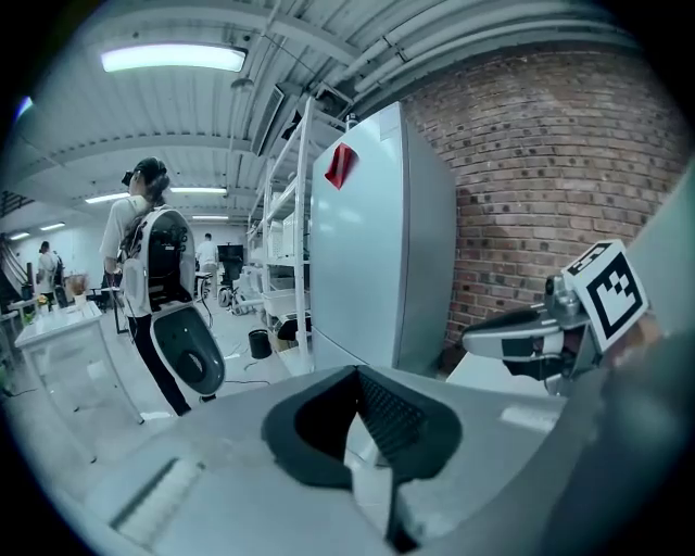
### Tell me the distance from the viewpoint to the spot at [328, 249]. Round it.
About 64 centimeters.

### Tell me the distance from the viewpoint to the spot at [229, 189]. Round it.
About 312 centimeters.

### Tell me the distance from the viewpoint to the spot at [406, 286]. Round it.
About 45 centimeters.

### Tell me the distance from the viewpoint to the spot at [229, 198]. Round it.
About 337 centimeters.

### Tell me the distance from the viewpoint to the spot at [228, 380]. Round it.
About 108 centimeters.

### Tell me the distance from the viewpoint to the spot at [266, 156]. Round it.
About 192 centimeters.

